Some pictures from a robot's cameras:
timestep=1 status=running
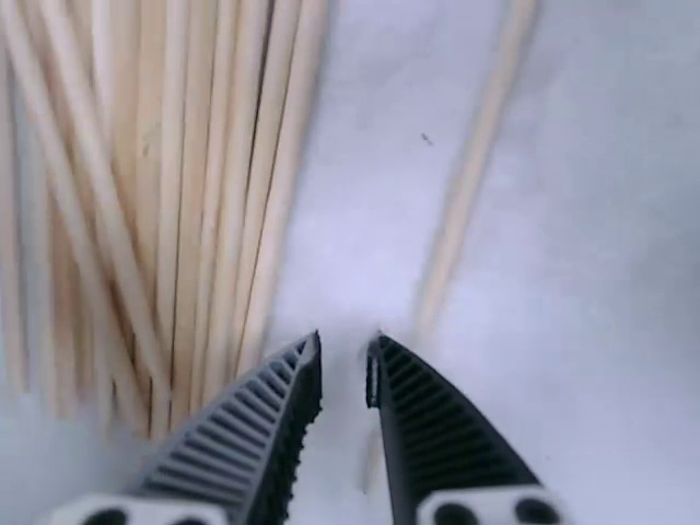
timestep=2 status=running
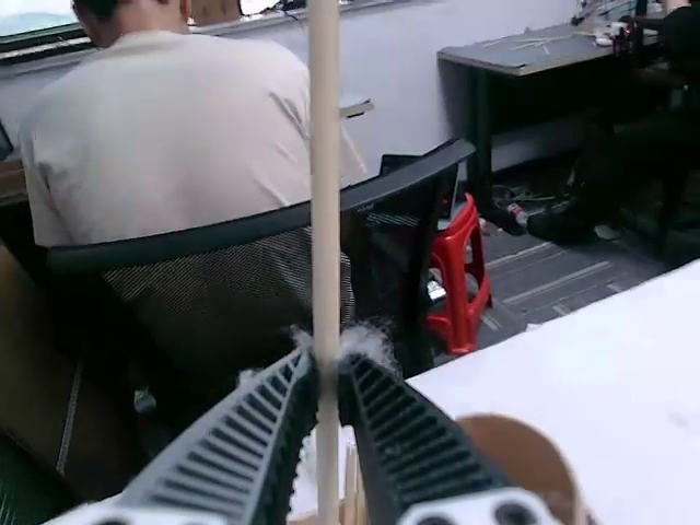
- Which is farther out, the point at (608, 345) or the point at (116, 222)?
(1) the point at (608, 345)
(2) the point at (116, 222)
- (2)
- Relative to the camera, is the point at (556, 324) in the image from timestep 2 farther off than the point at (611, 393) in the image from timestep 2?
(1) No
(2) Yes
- (2)
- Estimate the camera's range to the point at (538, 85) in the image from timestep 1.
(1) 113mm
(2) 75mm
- (1)
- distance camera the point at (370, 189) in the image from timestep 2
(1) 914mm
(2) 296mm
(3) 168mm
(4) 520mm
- (4)
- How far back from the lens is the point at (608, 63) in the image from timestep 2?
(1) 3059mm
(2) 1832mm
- (2)
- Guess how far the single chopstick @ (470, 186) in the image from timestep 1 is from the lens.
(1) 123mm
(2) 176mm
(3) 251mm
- (1)
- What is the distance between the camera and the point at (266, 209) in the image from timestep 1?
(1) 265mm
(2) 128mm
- (2)
